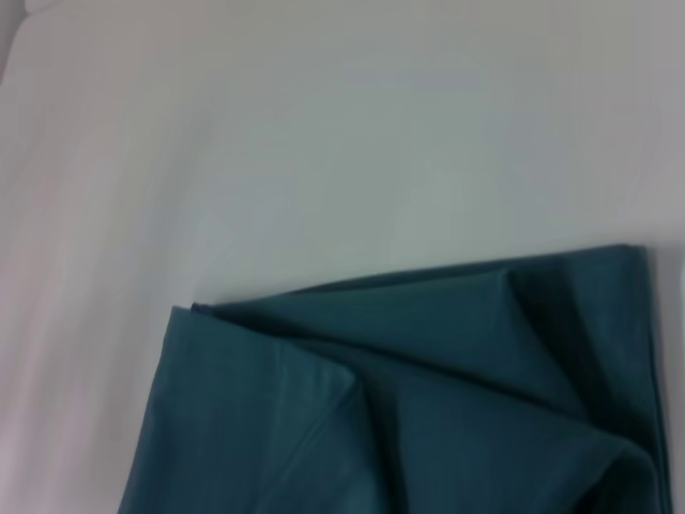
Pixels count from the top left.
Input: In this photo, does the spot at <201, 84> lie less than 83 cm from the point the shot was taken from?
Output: Yes.
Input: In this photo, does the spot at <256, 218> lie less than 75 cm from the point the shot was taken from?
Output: Yes.
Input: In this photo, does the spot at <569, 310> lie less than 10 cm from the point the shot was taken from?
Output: No.
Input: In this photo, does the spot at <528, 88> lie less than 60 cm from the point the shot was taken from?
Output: Yes.
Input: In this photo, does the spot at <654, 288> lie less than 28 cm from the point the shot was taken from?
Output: Yes.
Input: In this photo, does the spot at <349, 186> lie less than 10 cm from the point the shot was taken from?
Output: No.
